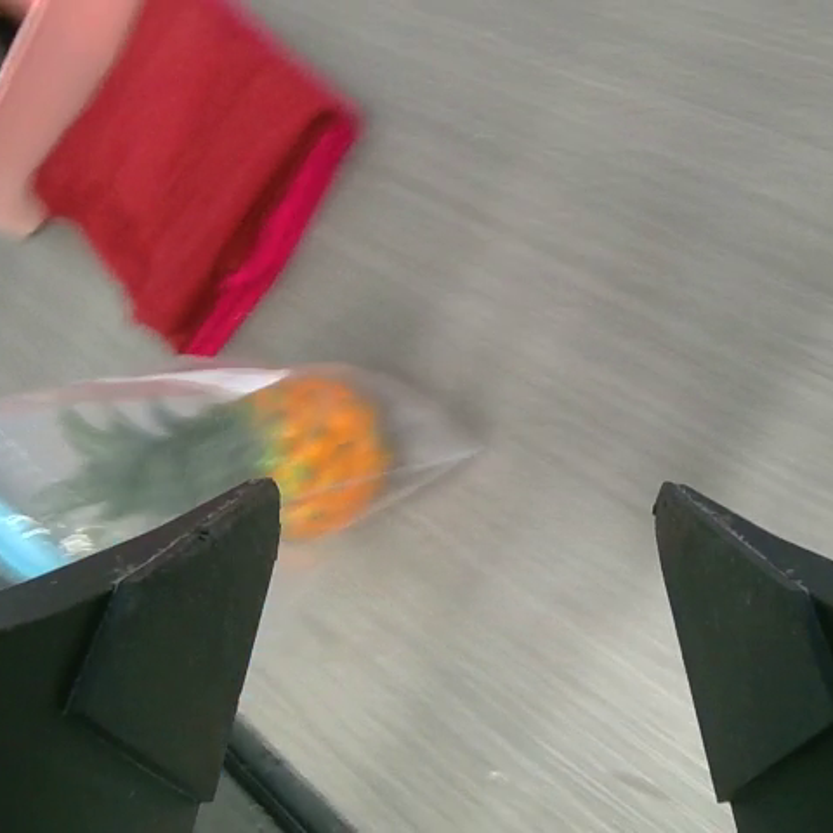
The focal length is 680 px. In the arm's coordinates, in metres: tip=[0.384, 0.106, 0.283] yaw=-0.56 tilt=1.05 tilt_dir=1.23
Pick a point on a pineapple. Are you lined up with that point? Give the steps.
Pineapple: pixel (306, 432)
Where the gripper would land if lowered straight down: (634, 504)
Error right in the picture ≈ -0.160 m
Error up in the picture ≈ 0.038 m
Picture right, in the arm's axes = (cos(yaw), sin(yaw)) = (cos(-0.56), sin(-0.56)) = (0.847, -0.531)
Picture up, in the arm's axes = (-sin(yaw), cos(yaw)) = (0.531, 0.847)
Move = error right × picture right + error up × picture up = -0.160 × (0.847, -0.531) + 0.038 × (0.531, 0.847) = (-0.115, 0.117) m
New position = tip + move = (0.384, 0.106) + (-0.115, 0.117) = (0.269, 0.223) m
Length of the move = √((-0.115)² + 0.117²) = 0.164 m
Lined up (within 0.02 m)? 0.164 ≥ 0.02, so no
